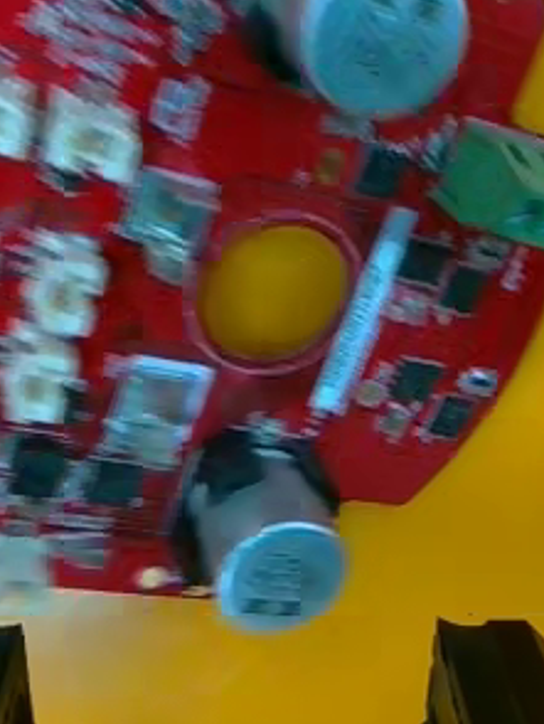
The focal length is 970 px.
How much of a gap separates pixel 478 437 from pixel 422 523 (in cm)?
1.5

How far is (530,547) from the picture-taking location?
14.7 cm

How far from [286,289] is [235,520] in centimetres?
2.8

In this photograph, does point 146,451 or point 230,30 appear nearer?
point 230,30

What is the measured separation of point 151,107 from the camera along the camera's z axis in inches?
3.84

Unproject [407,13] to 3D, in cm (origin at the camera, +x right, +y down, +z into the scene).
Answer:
(1.2, -3.1, 8.3)

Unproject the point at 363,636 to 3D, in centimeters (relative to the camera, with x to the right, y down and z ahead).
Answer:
(1.3, 3.9, 15.1)

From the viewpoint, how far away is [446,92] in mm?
108

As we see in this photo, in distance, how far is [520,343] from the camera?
0.129m

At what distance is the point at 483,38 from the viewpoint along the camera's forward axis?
106 millimetres

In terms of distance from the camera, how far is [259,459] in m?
0.122

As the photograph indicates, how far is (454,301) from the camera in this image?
0.401 feet

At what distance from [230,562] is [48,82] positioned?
56mm

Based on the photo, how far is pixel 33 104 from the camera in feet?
0.307

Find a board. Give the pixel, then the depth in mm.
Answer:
(166, 225), 105 mm

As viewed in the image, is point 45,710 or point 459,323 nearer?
point 459,323

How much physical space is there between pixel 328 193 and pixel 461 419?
1.55 inches
